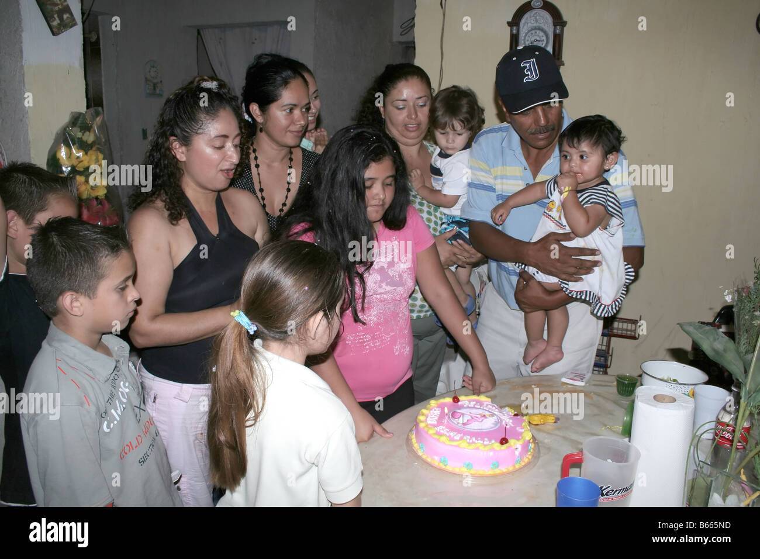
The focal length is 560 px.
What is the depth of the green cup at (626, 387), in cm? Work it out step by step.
Edges: (626, 374), (626, 397)
True span ≈ 7.8 cm
Span in the image = 397 - 374 = 23 px
Depth = focal length · true span / span in the image = 560 · 7.8 / 23 = 189.9 cm
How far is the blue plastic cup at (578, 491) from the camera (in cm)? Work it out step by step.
Edges: (556, 492), (601, 492)
True span ≈ 10.1 cm
Span in the image = 601 - 556 = 45 px
Depth = focal length · true span / span in the image = 560 · 10.1 / 45 = 125.7 cm
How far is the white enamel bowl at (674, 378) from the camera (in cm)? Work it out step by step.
Edges: (640, 365), (706, 381)
True span ≈ 20.9 cm
Span in the image = √((706 - 640)² + (381 - 365)²) = 68 px
Depth = focal length · true span / span in the image = 560 · 20.9 / 68 = 172.1 cm
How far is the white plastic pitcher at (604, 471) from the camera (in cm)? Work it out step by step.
Edges: (561, 470), (637, 470)
True span ≈ 17.8 cm
Span in the image = 637 - 561 = 76 px
Depth = focal length · true span / span in the image = 560 · 17.8 / 76 = 131.2 cm
